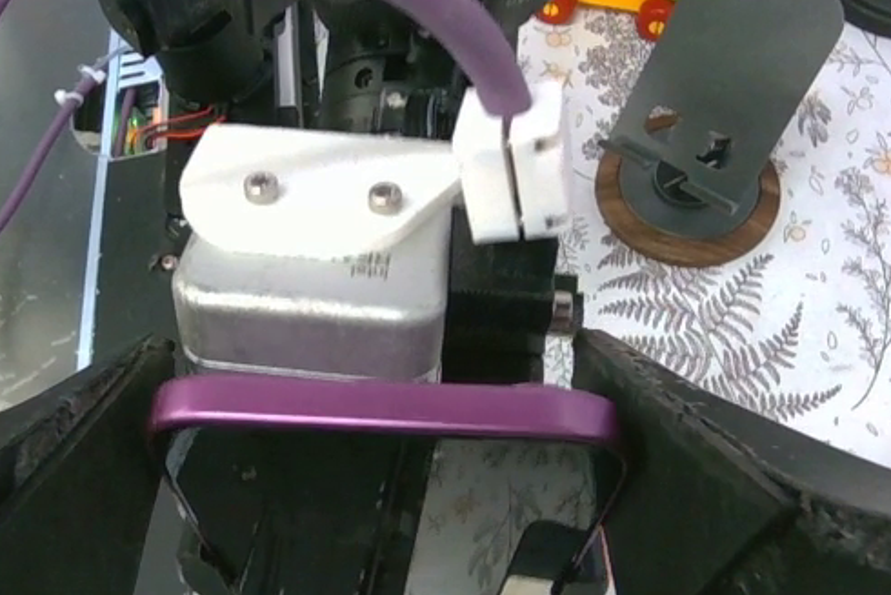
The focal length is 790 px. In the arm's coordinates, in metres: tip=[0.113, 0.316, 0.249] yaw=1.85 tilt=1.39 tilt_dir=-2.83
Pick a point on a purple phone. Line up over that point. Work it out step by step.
Purple phone: at (399, 504)
Going straight down, the gripper lands at: (372, 347)
Offset right in the image ≈ 0.006 m
Offset up in the image ≈ -0.031 m
Image right, in the arm's axes = (cos(yaw), sin(yaw)) = (cos(1.85), sin(1.85)) = (-0.276, 0.961)
Image up, in the arm's axes = (-sin(yaw), cos(yaw)) = (-0.961, -0.276)
Move = offset right · image right + offset up · image up = 0.006 · (-0.276, 0.961) + (-0.031) · (-0.961, -0.276) = (0.028, 0.014) m
New position = tip + move = (0.113, 0.316) + (0.028, 0.014) = (0.141, 0.330) m
Length of the move = √(0.028² + 0.014²) = 0.031 m
Lined up before moving (within 0.02 m)? 0.031 ≥ 0.02, so no
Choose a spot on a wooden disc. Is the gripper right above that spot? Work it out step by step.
Wooden disc: at (671, 250)
Going straight down, the gripper lands at: (372, 347)
Offset right in the image ≈ 0.116 m
Offset up in the image ≈ 0.142 m
Image right, in the arm's axes = (cos(yaw), sin(yaw)) = (cos(1.85), sin(1.85)) = (-0.276, 0.961)
Image up, in the arm's axes = (-sin(yaw), cos(yaw)) = (-0.961, -0.276)
Move = offset right · image right + offset up · image up = 0.116 · (-0.276, 0.961) + 0.142 · (-0.961, -0.276) = (-0.168, 0.072) m
New position = tip + move = (0.113, 0.316) + (-0.168, 0.072) = (-0.055, 0.388) m
Length of the move = √((-0.168)² + 0.072²) = 0.183 m
Lined up (within 0.02 m)? 0.183 ≥ 0.02, so no
